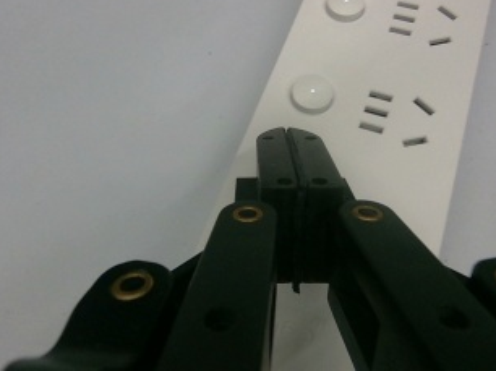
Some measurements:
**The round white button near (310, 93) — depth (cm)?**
I'd estimate 12.5 centimeters.

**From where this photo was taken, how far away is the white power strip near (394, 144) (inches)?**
Somewhere near 4.6 inches.

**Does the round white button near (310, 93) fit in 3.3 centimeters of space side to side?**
Yes.

